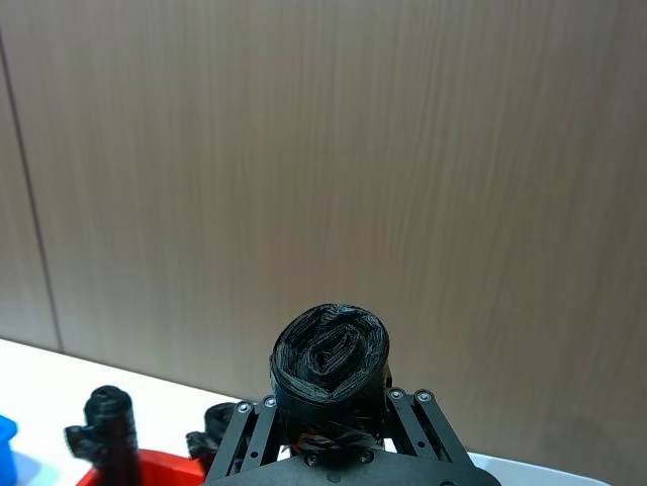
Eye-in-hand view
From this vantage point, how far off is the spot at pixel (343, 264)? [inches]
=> 18.6 in
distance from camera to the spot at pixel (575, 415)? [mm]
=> 455 mm
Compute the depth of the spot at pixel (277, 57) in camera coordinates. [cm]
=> 41.5 cm
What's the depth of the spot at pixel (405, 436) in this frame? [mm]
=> 135 mm
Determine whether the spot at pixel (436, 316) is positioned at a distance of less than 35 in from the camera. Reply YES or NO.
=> YES
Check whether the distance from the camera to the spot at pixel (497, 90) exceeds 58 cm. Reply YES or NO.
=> NO
